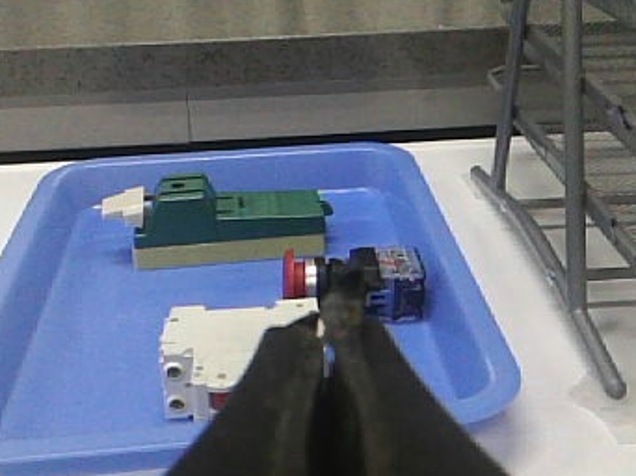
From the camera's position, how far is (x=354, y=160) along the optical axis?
2.187 feet

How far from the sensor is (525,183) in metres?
0.657

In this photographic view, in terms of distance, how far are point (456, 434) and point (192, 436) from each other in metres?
0.315

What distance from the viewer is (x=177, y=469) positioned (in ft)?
0.284

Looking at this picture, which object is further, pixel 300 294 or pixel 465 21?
pixel 465 21

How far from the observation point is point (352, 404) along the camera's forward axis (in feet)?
0.326

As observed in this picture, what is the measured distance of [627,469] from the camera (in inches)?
15.90

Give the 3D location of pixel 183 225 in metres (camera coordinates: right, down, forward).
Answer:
(-0.083, -0.008, 0.560)

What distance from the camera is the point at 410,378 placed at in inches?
4.07

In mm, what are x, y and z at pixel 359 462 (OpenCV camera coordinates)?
(4, 22, 90)

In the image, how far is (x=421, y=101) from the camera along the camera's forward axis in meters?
0.755

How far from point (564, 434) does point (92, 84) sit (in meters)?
0.471

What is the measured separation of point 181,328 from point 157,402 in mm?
41

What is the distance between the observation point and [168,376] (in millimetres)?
423

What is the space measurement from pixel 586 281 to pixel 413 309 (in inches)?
3.65

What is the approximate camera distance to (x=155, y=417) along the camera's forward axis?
44.2 centimetres

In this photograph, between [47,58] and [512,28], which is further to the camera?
[47,58]

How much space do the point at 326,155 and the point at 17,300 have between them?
0.826ft

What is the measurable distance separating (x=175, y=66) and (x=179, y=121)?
5.0cm

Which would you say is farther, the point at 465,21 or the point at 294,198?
the point at 465,21

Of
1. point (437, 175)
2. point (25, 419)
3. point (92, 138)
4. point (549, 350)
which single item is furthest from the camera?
point (92, 138)

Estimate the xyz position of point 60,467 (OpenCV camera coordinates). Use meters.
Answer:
(-0.107, 0.095, 0.390)

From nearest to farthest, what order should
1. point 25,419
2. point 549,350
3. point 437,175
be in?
point 25,419 < point 549,350 < point 437,175
